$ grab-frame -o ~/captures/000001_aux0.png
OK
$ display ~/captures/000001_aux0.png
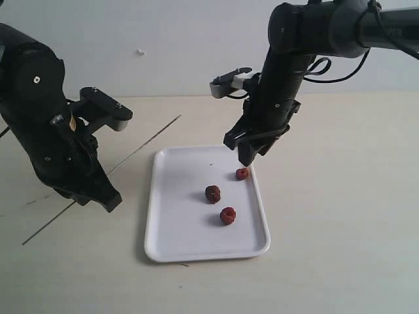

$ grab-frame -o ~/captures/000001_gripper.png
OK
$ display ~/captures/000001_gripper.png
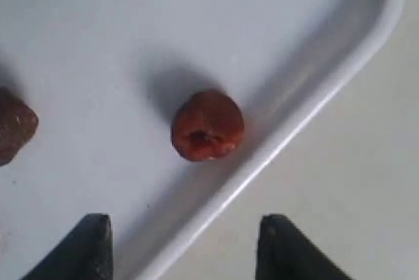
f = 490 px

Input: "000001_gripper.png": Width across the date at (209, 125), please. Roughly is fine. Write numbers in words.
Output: three centimetres
